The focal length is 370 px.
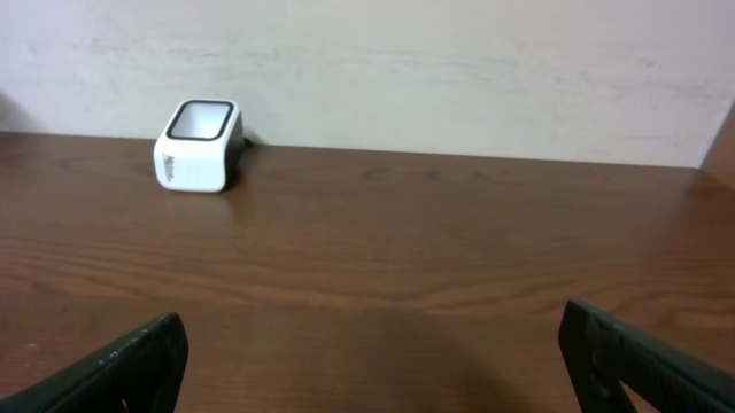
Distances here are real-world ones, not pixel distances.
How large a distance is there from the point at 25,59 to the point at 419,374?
2.316 feet

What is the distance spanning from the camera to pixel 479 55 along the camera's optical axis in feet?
1.737

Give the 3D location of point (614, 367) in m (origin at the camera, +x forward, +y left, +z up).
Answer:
(0.075, -0.051, -0.033)

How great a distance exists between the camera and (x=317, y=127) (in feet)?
1.945

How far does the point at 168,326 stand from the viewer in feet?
0.290

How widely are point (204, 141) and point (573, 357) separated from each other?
1.474ft

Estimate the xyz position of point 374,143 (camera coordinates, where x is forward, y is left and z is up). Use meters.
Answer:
(0.603, -0.017, 0.099)

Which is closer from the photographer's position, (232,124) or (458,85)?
(232,124)

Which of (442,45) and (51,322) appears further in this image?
(442,45)

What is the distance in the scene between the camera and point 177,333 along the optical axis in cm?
9.2

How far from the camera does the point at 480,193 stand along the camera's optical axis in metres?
0.500

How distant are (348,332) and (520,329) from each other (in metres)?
0.142

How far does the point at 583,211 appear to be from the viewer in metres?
0.471

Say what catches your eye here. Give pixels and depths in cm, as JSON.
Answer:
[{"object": "pale wall", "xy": [461, 69], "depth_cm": 53.9}, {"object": "scanner", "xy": [198, 146], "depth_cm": 44.6}]

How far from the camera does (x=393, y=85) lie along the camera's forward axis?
555mm

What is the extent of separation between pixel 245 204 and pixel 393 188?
19.2 centimetres

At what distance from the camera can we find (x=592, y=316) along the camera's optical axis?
0.271ft
